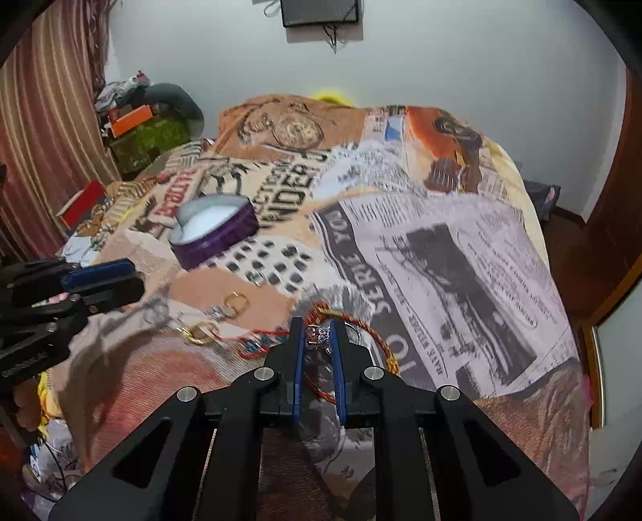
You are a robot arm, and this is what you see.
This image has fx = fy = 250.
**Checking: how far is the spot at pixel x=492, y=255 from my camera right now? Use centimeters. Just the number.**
22

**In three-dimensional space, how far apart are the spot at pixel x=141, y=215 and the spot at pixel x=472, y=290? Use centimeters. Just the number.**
45

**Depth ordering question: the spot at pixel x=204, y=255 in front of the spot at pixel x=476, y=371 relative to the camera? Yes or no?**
No

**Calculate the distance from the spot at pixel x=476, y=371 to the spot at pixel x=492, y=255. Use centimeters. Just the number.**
15

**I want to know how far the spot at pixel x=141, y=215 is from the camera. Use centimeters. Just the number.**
32

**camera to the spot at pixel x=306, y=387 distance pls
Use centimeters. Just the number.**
12

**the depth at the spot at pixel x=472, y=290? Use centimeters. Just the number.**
18

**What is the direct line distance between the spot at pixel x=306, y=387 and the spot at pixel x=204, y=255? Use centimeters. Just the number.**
17

